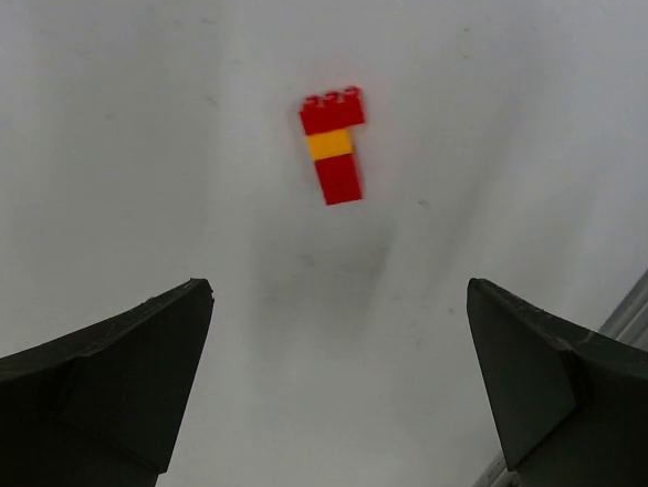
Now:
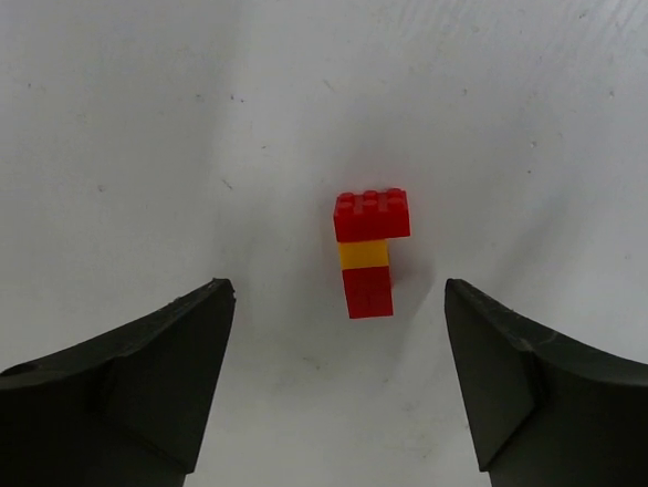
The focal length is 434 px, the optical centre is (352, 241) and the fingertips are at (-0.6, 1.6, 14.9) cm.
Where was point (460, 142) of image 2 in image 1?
[400, 36]
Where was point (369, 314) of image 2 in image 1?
[343, 200]
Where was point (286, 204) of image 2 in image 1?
[260, 108]
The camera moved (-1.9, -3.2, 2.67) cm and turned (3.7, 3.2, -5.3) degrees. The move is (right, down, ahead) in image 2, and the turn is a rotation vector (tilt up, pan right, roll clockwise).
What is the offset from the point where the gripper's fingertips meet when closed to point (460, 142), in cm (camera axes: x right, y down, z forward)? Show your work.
Same point in image 1: (400, 36)
Lens distortion: small
With the camera's turn undone = (400, 36) rotated by (-3.7, -3.2, 5.3) degrees = (391, 74)
Parallax in x = 391 − 460 = -69 px
Pixels from centre = 391 − 352 = 39 px
Depth = (focal length × move right − pixels from centre × move ahead) ÷ parallax = (434 × (-1.9) − 39 × 2.67) ÷ (-69) = (-824.6 − 104.13) ÷ (-69) = -928.73 ÷ (-69) = 13.5 cm
Right of the camera = (x − centre x) × depth ÷ focal length = (460 − 352) × 13.5 ÷ 434 = 3.4 cm
Down from the camera = (y − centre y) × depth ÷ focal length = (142 − 241) × 13.5 ÷ 434 = -3.1 cm
From the fingertips = (right, down, depth) − fingertips = (3.4, -3.1, 13.5) − (-0.6, 1.6, 14.9) = (4.0, -4.7, -1.4) cm
Between the fingers? no
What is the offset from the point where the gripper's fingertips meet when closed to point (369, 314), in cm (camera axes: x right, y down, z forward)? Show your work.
Same point in image 1: (343, 200)
Lens distortion: small
With the camera's turn undone = (343, 200) rotated by (-3.7, -3.2, 5.3) degrees = (321, 226)
Parallax in y = 226 − 314 = -88 px
Pixels from centre = 226 − 241 = -15 px
Depth = (focal length × move down − pixels from centre × move ahead) ÷ parallax = (434 × (-3.2) − (-15) × 2.67) ÷ (-88) = (-1388.8 − (-40.05)) ÷ (-88) = -1348.75 ÷ (-88) = 15.3 cm
Right of the camera = (x − centre x) × depth ÷ focal length = (369 − 352) × 15.3 ÷ 434 = 0.6 cm
Down from the camera = (y − centre y) × depth ÷ focal length = (314 − 241) × 15.3 ÷ 434 = 2.6 cm
From the fingertips = (right, down, depth) − fingertips = (0.6, 2.6, 15.3) − (-0.6, 1.6, 14.9) = (1.2, 1.0, 0.4) cm
Between the fingers? yes
